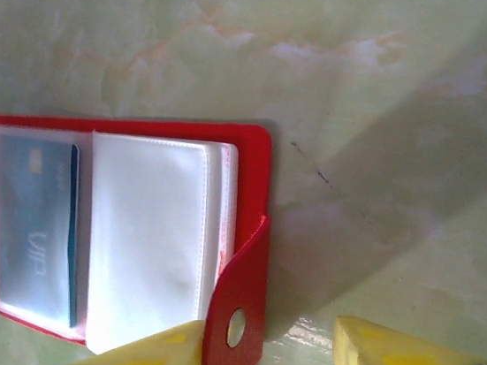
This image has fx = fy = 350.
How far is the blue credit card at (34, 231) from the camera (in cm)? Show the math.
Real size ≈ 8.3 cm
Endpoints: (33, 316), (37, 140)
Size in pixels = sqrt((37 - 33)^2 + (316 - 140)^2) = 176 px
Depth = focal length * real size / size in pixels = 350 * 8.3 / 176 = 16.5 cm
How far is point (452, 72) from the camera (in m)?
0.093
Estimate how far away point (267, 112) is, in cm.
11.8
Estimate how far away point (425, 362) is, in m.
0.070
